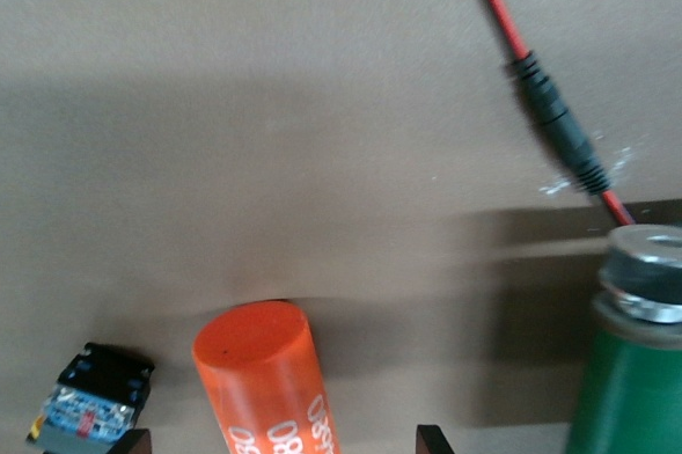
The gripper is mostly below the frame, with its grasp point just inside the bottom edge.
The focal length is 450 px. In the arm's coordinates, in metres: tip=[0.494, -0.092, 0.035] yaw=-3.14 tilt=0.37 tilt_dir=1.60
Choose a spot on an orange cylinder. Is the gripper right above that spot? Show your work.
Orange cylinder: pixel (269, 407)
Going straight down, the gripper lands at: (287, 423)
Gap right in the image ≈ -0.006 m
Gap up in the image ≈ 0.009 m
Image right, in the arm's axes = (cos(yaw), sin(yaw)) = (cos(-3.14), sin(-3.14)) = (-1.000, -0.002)
Image up, in the arm's axes = (-sin(yaw), cos(yaw)) = (0.002, -1.000)
Move = gap right * image right + gap up * image up = -0.006 * (-1.000, -0.002) + 0.009 * (0.002, -1.000) = (0.006, -0.009) m
New position = tip + move = (0.494, -0.092) + (0.006, -0.009) = (0.500, -0.101) m
Distance to move = sqrt(0.006^2 + (-0.009)^2) = 0.011 m
Lined up (within 0.02 m)? 0.011 < 0.02, so yes
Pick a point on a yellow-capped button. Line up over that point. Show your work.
Yellow-capped button: pixel (86, 414)
Going straight down, the gripper lands at: (287, 423)
Gap right in the image ≈ -0.084 m
Gap up in the image ≈ -0.006 m
Image right, in the arm's axes = (cos(yaw), sin(yaw)) = (cos(-3.14), sin(-3.14)) = (-1.000, -0.002)
Image up, in the arm's axes = (-sin(yaw), cos(yaw)) = (0.002, -1.000)
Move = gap right * image right + gap up * image up = -0.084 * (-1.000, -0.002) + (-0.006) * (0.002, -1.000) = (0.084, 0.006) m
New position = tip + move = (0.494, -0.092) + (0.084, 0.006) = (0.578, -0.086) m
Distance to move = sqrt(0.084^2 + 0.006^2) = 0.084 m
Lined up already (within 0.02 m)? 0.084 >= 0.02, so no
